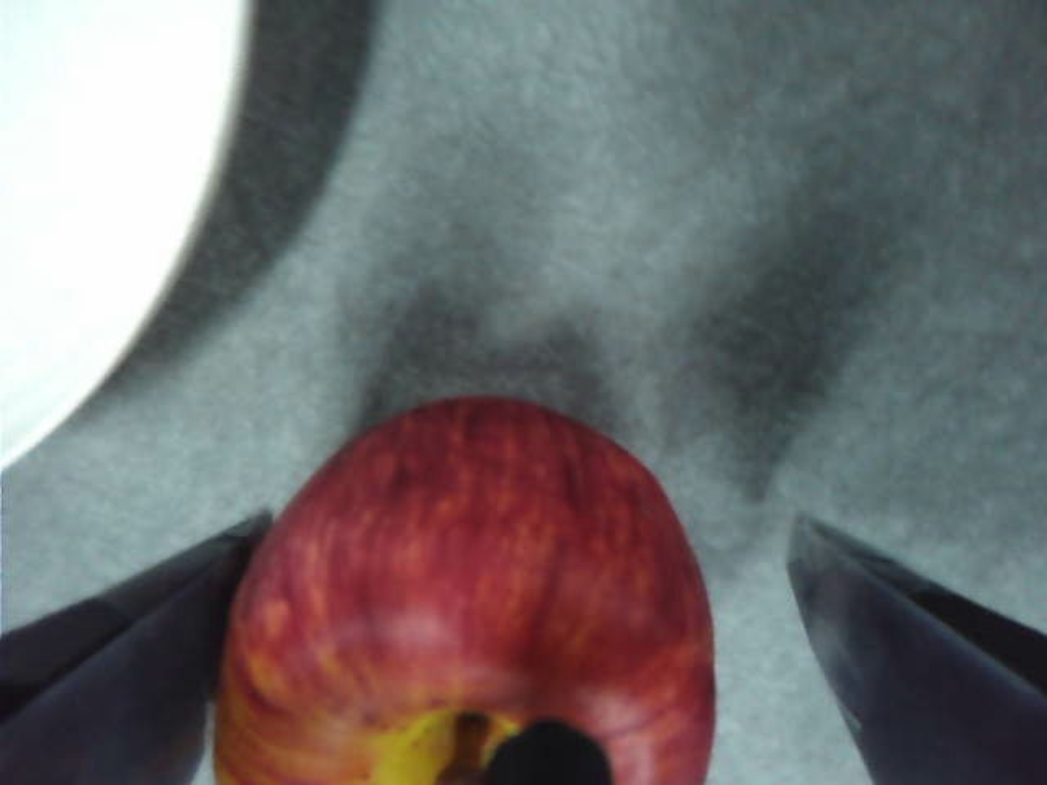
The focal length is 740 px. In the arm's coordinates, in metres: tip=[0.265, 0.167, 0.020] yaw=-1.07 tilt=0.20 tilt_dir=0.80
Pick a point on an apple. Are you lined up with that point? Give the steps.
Apple: at (473, 589)
Where the gripper would land: (535, 532)
Offset right in the image ~ -0.004 m
Offset up in the image ~ 0.013 m (measured parallel to the ground, though from here the point appears below the landing spot)
Image right, in the arm's axes = (cos(yaw), sin(yaw)) = (cos(-1.07), sin(-1.07)) = (0.480, -0.877)
Image up, in the arm's axes = (-sin(yaw), cos(yaw)) = (0.877, 0.480)
Move = offset right * image right + offset up * image up = -0.004 * (0.480, -0.877) + 0.013 * (0.877, 0.480) = (0.009, 0.010) m
New position = tip + move = (0.265, 0.167) + (0.009, 0.010) = (0.274, 0.177) m
Length of the move = sqrt(0.009**2 + 0.010**2) = 0.013 m
Lined up (within 0.02 m)? 0.013 < 0.02, so yes
